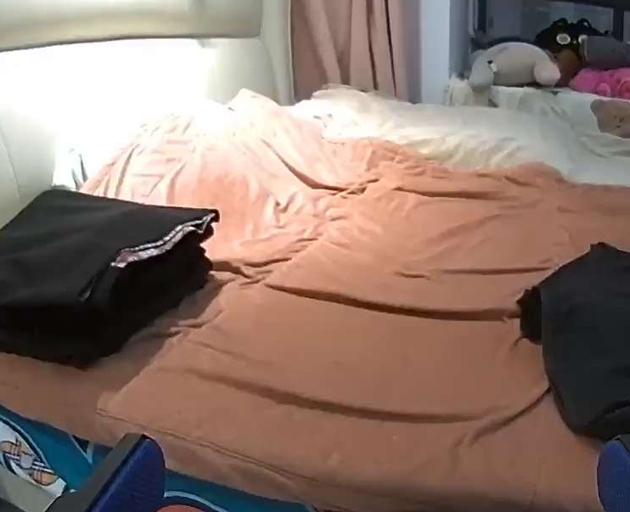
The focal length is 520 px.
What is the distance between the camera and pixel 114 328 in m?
0.519

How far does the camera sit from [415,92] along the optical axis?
74.35 inches

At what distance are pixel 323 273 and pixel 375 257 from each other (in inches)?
3.65

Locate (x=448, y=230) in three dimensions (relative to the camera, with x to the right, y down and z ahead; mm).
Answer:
(220, -43, 844)

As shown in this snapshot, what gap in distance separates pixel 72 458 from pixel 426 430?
36.2cm

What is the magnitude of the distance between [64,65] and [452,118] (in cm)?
103.9

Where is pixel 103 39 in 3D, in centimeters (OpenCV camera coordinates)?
(-52.3, -52.2, 112.1)

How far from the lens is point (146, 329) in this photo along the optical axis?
56.7cm

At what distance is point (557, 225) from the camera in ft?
2.780

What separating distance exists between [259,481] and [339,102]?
1.350m

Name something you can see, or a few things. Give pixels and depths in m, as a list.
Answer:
- cream padded headboard (51, 35): 0.971 m

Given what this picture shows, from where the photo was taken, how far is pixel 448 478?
0.346m

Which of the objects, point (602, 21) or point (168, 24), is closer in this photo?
point (168, 24)

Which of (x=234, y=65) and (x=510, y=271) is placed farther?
(x=234, y=65)

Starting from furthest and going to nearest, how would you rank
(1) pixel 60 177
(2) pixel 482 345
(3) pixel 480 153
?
(3) pixel 480 153
(1) pixel 60 177
(2) pixel 482 345

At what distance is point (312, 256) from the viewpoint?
76.4 centimetres

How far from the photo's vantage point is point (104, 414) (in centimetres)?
43.5

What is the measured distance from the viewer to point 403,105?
1.623 meters
